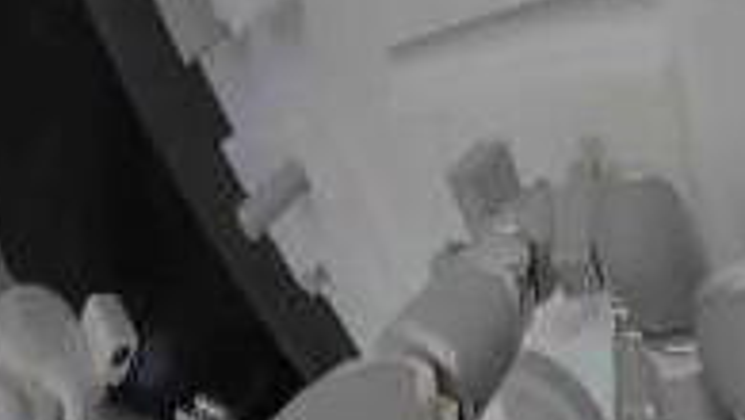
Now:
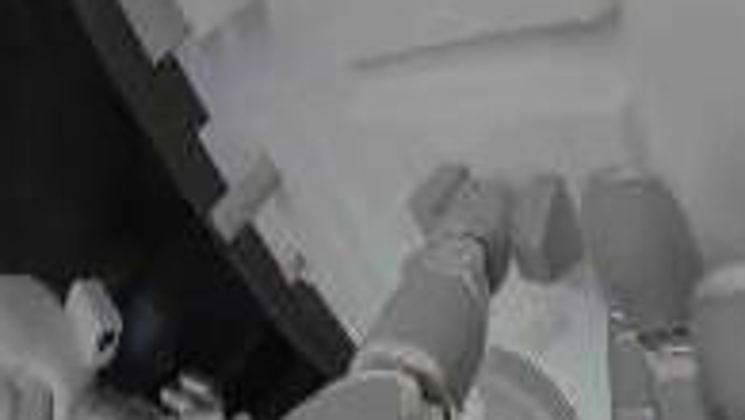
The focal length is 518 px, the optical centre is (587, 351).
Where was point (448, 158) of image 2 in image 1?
[485, 135]
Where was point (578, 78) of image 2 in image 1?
[620, 46]
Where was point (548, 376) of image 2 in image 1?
[576, 376]
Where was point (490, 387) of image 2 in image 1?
[516, 388]
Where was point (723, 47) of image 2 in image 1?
out of view
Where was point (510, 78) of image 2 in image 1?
[551, 52]
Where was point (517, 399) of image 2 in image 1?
[544, 399]
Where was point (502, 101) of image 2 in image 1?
[544, 72]
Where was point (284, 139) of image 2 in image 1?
[314, 138]
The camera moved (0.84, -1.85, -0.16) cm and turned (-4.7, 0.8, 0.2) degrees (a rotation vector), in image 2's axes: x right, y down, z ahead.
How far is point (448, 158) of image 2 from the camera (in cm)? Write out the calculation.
In image 1: (485, 135)
Lens distortion: too large to triangulate
Depth by eye ~ 14.8 cm
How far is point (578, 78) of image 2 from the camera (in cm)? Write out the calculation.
In image 1: (620, 46)
Lens distortion: too large to triangulate
Depth by eye ~ 11.7 cm
